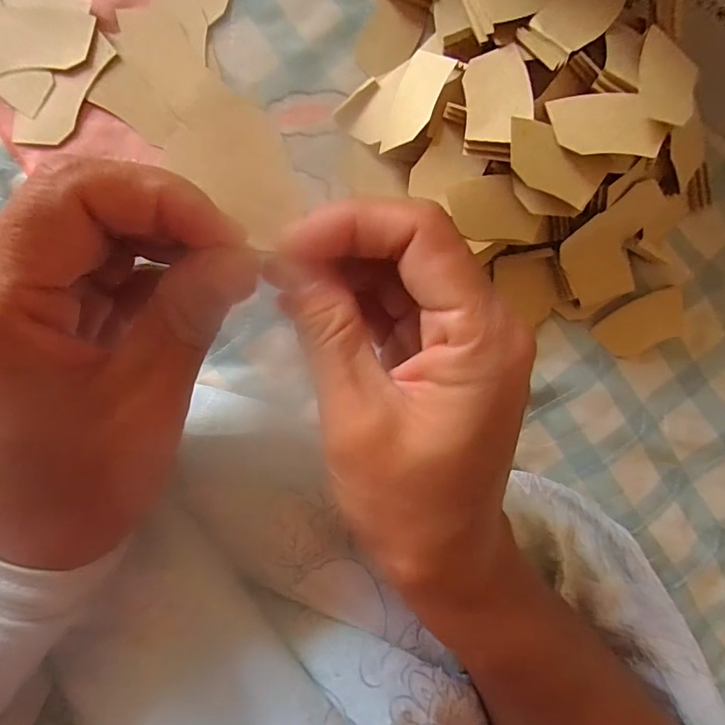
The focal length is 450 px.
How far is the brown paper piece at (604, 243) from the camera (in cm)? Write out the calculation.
Edge pixels: (565, 278), (666, 199)
Physical span ≈ 6.2 cm
Span in pixels = √((666 - 565)² + (278 - 199)²) = 128 px
Depth = focal length · physical span / span in pixels = 450 · 6.2 / 128 = 21.8 cm
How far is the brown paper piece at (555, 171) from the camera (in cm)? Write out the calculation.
Edge pixels: (511, 122), (606, 175)
Physical span ≈ 4.3 cm
Span in pixels = √((606 - 511)² + (175 - 122)²) = 109 px
Depth = focal length · physical span / span in pixels = 450 · 4.3 / 109 = 17.8 cm
